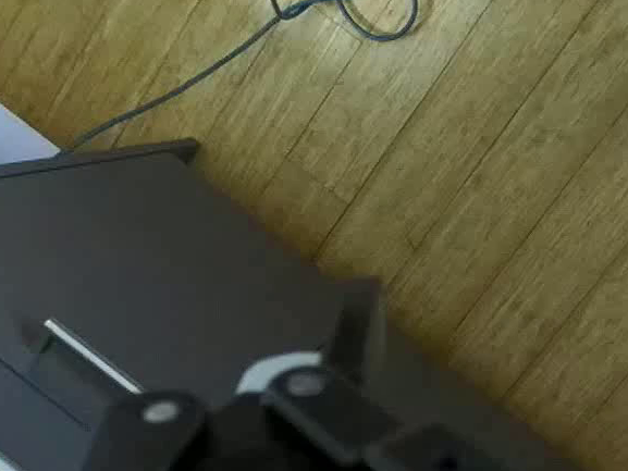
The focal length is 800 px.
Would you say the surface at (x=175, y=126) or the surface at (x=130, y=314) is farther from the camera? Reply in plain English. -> The more distant is the surface at (x=175, y=126).
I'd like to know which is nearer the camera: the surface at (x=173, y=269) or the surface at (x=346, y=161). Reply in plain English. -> the surface at (x=173, y=269)
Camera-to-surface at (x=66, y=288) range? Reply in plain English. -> Close to 87.4cm.
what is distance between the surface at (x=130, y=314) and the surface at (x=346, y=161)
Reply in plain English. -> It comes to 55.8cm.
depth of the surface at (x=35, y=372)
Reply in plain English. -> The camera is 74.4cm from the surface at (x=35, y=372).
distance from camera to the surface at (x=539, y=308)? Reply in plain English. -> 128.3cm.
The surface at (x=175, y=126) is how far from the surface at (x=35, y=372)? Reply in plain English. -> Straight line: 75.6cm.
